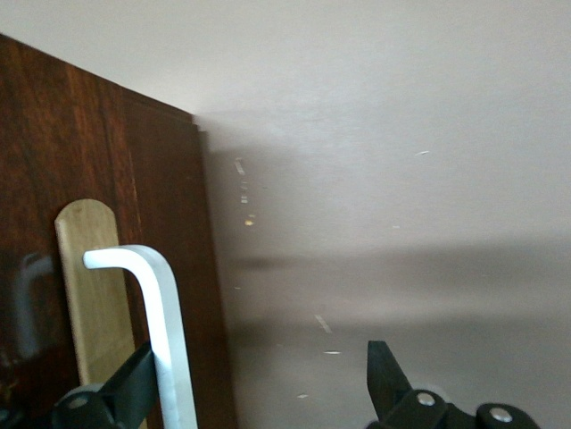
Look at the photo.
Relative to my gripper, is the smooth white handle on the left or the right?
left

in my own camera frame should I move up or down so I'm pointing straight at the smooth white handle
up

